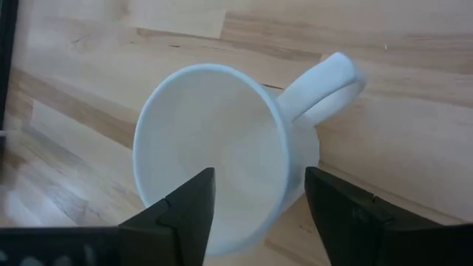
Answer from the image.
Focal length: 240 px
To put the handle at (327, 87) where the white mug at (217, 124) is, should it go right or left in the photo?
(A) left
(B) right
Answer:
(A) left
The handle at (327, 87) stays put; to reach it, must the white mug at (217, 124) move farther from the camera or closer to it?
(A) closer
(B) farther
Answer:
(A) closer
